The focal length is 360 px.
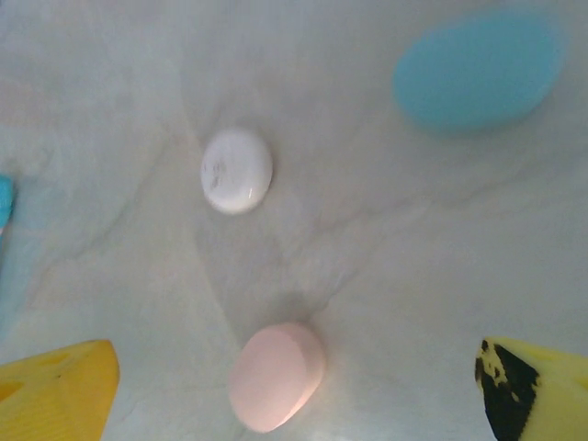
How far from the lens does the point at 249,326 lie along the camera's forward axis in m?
0.224

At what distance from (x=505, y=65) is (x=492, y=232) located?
66 mm

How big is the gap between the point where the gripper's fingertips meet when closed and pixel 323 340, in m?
0.107

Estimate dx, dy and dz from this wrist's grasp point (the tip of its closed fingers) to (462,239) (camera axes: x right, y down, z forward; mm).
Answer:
(75, -27, 66)

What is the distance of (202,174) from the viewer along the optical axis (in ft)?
0.729

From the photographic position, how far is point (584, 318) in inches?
5.28

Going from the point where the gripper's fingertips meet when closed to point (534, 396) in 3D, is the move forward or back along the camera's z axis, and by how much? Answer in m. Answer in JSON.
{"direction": "back", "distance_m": 0.021}

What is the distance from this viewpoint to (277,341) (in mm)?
186

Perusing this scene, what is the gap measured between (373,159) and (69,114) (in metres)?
0.334

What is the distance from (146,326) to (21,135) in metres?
0.320

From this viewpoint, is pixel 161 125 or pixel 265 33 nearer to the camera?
pixel 265 33

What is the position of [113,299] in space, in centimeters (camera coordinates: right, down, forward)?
(-15.1, 6.6, 30.8)

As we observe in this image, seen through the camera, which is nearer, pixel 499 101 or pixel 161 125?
pixel 499 101

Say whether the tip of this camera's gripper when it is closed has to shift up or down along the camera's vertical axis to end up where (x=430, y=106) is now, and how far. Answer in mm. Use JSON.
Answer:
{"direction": "up", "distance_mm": 82}

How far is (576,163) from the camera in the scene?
13.7cm

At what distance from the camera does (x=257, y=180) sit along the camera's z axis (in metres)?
0.204

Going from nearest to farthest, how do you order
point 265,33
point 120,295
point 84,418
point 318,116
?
1. point 84,418
2. point 318,116
3. point 265,33
4. point 120,295

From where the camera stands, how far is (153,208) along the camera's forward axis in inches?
11.09

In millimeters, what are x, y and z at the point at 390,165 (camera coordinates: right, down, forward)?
(50, -28, 178)

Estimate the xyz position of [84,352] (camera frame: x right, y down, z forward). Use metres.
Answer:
(-0.047, 0.030, 0.082)

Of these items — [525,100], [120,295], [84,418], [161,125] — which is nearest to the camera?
[84,418]

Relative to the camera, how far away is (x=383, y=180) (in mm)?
180

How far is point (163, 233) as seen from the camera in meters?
0.274

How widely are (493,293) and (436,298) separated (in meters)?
0.023

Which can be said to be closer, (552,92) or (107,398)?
(107,398)

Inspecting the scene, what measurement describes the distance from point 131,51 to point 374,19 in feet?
0.728

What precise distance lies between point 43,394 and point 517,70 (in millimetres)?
167
